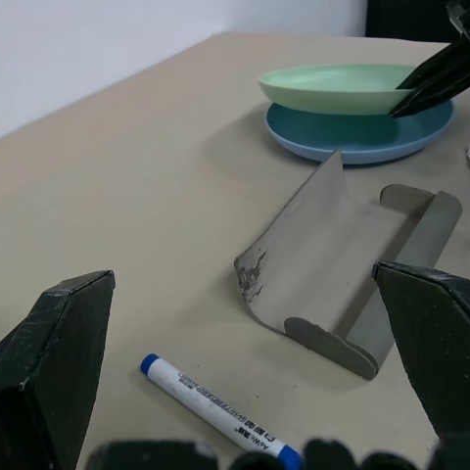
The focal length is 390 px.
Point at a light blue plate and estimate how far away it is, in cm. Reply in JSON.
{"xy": [424, 127], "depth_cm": 36.6}
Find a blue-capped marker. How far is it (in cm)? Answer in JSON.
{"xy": [241, 430], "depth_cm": 18.1}
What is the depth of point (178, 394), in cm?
20.4
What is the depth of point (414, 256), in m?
0.23
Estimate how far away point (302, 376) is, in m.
0.21
